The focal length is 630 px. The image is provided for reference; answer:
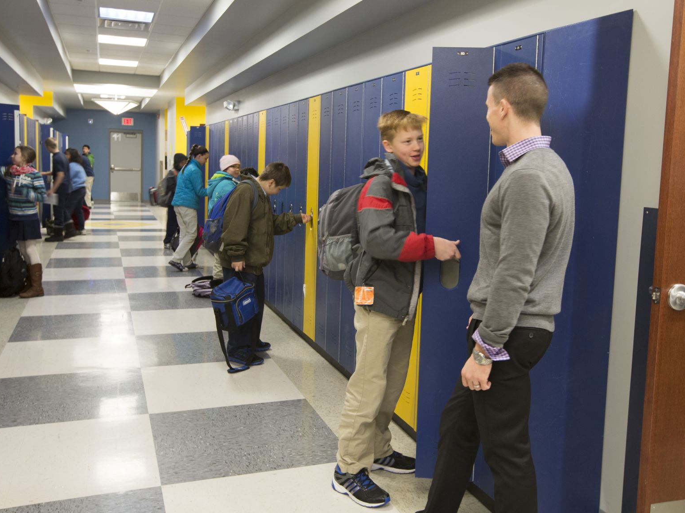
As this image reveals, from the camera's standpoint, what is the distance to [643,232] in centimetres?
185

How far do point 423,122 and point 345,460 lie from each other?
1398mm

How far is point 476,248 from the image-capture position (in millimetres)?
2378

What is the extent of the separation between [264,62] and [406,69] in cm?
299

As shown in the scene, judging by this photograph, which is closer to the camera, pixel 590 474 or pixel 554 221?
pixel 554 221

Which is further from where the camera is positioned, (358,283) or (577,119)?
(358,283)

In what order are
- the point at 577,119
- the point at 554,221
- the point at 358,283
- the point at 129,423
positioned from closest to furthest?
the point at 554,221 < the point at 577,119 < the point at 358,283 < the point at 129,423

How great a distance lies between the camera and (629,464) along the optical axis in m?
1.98

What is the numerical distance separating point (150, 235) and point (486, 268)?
10.3 m

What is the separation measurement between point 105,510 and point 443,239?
5.37 feet

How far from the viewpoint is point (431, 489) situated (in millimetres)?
2072

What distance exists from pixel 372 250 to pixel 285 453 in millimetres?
1192

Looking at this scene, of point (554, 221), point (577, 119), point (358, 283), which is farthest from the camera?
point (358, 283)

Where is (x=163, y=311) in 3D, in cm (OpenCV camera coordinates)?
(-160, 50, 573)

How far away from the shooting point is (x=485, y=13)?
10.5 feet

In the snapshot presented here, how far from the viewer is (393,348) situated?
2.59 meters

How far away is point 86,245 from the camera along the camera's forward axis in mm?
9918

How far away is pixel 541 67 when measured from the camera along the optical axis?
215 centimetres

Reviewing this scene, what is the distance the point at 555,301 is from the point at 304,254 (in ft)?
10.8

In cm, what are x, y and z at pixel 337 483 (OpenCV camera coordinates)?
(-2, 95, 262)

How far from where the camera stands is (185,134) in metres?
14.6

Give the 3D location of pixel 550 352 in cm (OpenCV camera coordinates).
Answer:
(73, 34, 216)

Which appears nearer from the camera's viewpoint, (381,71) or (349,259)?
(349,259)
